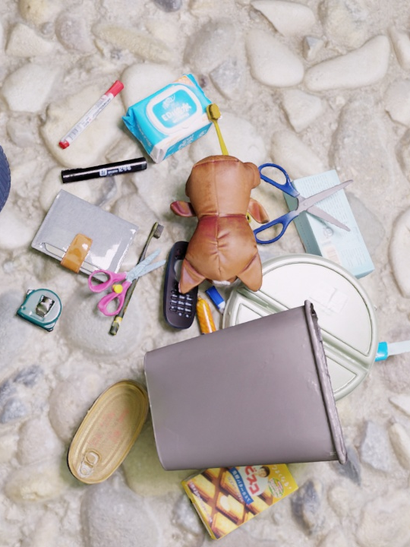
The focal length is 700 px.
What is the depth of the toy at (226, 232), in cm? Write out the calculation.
Edges: (219, 154), (219, 280)
Real size across the line of sight ≈ 18.3 cm
Size in the image = 280 - 154 = 126 px
Depth = focal length × real size / size in the image = 700 × 18.3 / 126 = 101.7 cm
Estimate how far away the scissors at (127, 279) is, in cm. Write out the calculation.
Edges: (92, 292), (165, 260)
Real size across the line of sight ≈ 11.4 cm
Size in the image = √((165 - 92)² + (292 - 260)²) = 80 px
Depth = focal length × real size / size in the image = 700 × 11.4 / 80 = 99.8 cm
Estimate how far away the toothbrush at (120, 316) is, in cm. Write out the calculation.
Edges: (160, 223), (109, 334)
Real size across the line of sight ≈ 17.9 cm
Size in the image = √((160 - 109)² + (334 - 223)²) = 122 px
Depth = focal length × real size / size in the image = 700 × 17.9 / 122 = 102.7 cm
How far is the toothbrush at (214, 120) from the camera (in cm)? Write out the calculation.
Edges: (210, 103), (249, 222)
Real size across the line of sight ≈ 19.0 cm
Size in the image = √((249 - 210)² + (222 - 103)²) = 125 px
Depth = focal length × real size / size in the image = 700 × 19.0 / 125 = 106.4 cm
